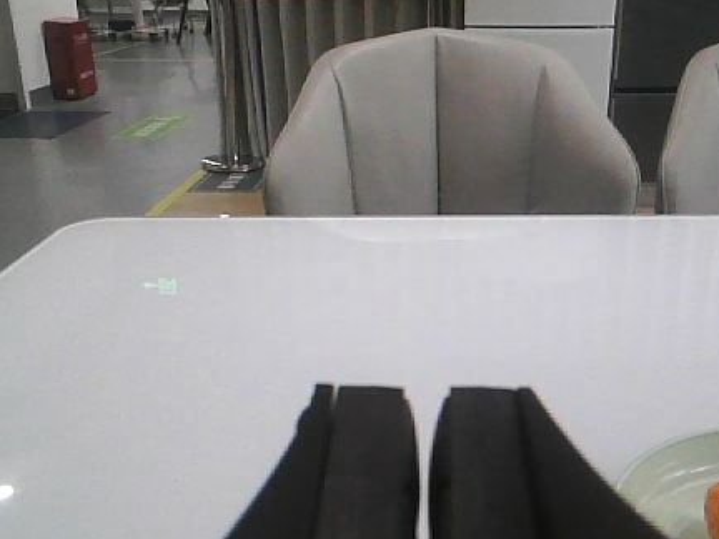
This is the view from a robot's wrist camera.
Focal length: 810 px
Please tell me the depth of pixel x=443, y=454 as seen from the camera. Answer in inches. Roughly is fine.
~4 in

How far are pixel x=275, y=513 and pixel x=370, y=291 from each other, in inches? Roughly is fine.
~24 in

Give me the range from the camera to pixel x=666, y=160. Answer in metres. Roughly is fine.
~1.04 m

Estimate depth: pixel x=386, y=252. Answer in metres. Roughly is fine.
~0.80 m

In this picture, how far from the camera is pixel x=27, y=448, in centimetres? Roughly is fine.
~51 cm

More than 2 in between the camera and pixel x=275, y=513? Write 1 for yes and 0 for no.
1

